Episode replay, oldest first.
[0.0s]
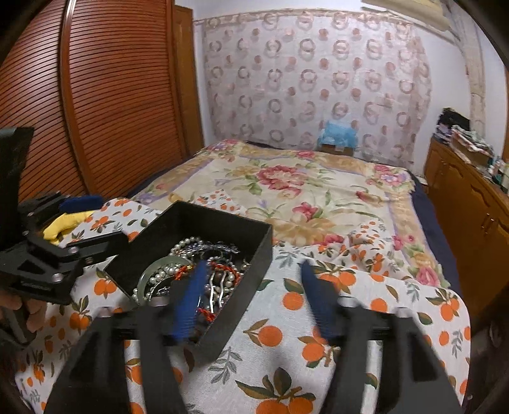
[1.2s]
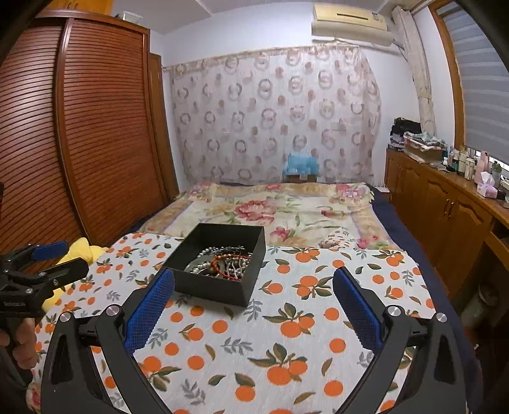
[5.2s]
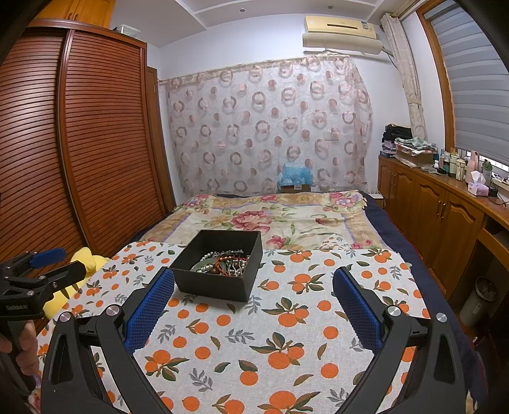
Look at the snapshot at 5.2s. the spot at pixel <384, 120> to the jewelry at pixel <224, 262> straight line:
228.1cm
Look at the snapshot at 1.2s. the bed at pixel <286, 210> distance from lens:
113.0cm
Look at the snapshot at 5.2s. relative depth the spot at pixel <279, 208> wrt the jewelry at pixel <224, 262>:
100.8cm
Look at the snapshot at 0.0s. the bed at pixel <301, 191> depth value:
87.0cm
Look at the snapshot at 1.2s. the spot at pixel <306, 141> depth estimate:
192.0cm
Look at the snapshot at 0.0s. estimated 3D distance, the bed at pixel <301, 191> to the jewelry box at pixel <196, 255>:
72.9cm
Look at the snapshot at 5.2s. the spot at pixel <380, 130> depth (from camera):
169.9cm
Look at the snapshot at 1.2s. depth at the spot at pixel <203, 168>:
225.7cm
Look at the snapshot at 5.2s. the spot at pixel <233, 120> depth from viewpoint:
196.7cm
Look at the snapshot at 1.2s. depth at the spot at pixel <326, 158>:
192.4cm
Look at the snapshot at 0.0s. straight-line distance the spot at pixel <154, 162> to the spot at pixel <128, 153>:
20.2cm
